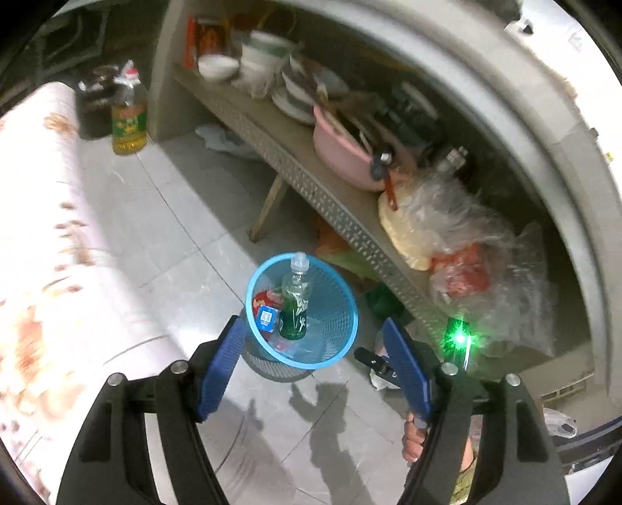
How far from the camera would you say the point at (364, 205) is?
Answer: It's about 48.8 centimetres away.
How much farther into the scene does the point at (401, 118) lie than the point at (346, 348)?
Answer: 7.1 centimetres behind.
Which lies at a shorter distance from the camera: the point at (469, 246) or the point at (489, 204)?
Answer: The point at (469, 246) is nearer the lens.
distance from camera to the point at (324, 154)?
Answer: Estimated at 47.2 centimetres.
Need depth of the point at (479, 278) from the camera.
Answer: About 40.0 centimetres from the camera.
